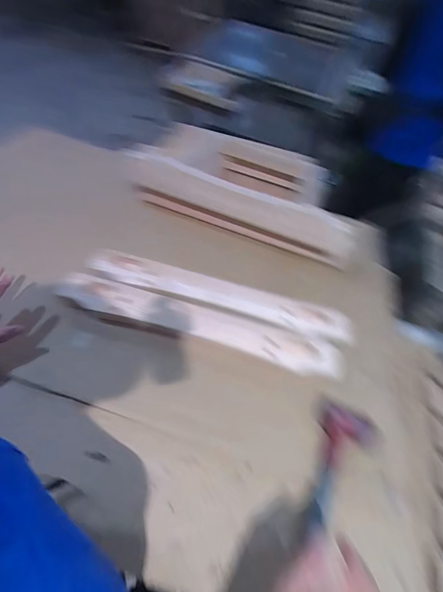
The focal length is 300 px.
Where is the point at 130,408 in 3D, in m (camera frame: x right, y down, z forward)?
(-0.135, 0.167, 0.445)

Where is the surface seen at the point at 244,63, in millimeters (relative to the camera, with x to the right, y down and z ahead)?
(153, -1581, 2042)

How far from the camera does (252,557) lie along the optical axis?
361 millimetres

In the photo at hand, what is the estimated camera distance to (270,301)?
55.1 cm

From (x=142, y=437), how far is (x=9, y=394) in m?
0.201

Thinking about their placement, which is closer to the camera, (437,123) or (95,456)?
(95,456)

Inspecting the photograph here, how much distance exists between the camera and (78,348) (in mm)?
486

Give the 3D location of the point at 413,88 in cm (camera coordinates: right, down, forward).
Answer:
(76.7, -82.7, 119.7)

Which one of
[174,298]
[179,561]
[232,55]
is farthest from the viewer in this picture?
[232,55]

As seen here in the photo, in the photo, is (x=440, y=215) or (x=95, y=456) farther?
(x=440, y=215)

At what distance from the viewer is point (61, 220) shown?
0.775m

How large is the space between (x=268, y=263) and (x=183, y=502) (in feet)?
1.565

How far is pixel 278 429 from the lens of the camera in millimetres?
465

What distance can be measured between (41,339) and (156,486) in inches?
11.40

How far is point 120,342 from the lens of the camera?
19.62 inches

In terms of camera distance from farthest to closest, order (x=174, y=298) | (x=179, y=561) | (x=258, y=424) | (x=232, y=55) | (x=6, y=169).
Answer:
(x=232, y=55) → (x=6, y=169) → (x=174, y=298) → (x=258, y=424) → (x=179, y=561)

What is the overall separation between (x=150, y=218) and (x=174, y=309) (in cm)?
30.8

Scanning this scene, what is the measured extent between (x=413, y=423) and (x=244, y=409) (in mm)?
318

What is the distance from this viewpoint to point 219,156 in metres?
0.845

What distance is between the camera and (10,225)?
80.8 cm

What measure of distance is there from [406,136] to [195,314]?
1.267m

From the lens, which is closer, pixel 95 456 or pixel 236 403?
pixel 95 456

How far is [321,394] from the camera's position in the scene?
47.6 cm
